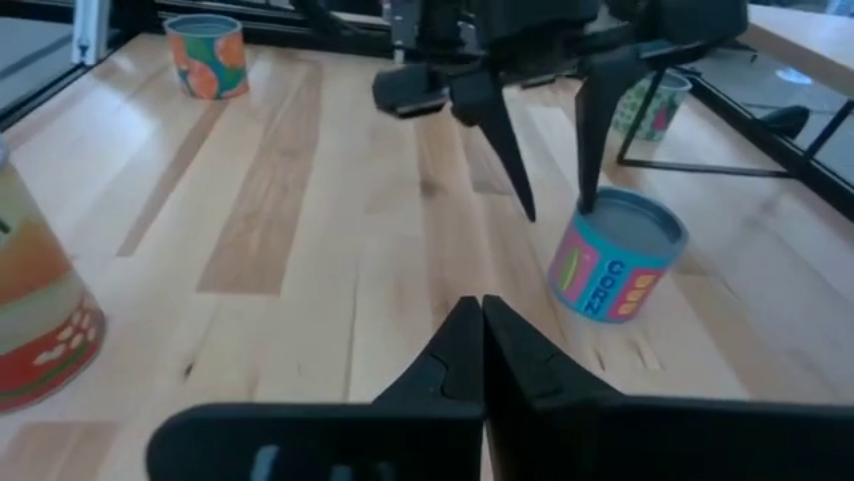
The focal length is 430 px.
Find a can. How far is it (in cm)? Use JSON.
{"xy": [623, 241], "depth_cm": 23.0}
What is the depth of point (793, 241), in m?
0.36
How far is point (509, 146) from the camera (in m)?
0.23
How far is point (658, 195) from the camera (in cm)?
38.5
